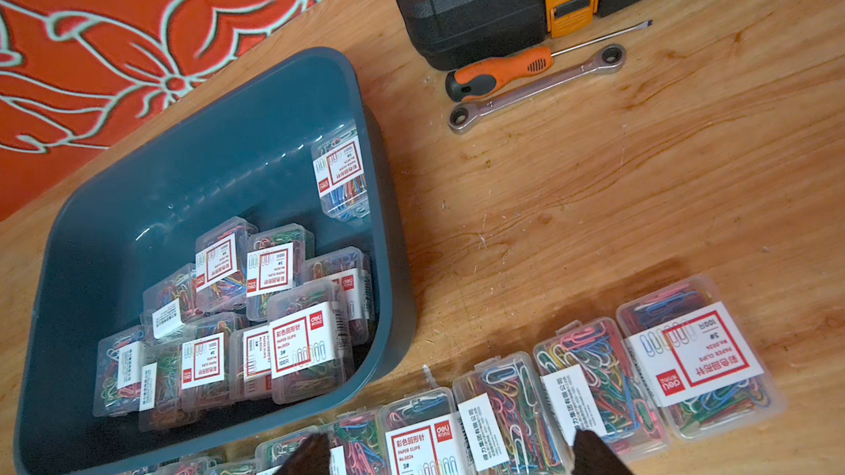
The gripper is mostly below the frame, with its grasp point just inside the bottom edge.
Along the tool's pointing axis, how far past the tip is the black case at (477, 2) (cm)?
22.7 cm.
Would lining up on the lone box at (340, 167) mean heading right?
No.
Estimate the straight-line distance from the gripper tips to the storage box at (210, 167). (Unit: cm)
36.6 cm.
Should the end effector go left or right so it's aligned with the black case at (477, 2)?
Right.
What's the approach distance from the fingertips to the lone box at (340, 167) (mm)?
224 mm.
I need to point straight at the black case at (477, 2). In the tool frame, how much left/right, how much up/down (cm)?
Right 1.5 cm, up 12.8 cm.
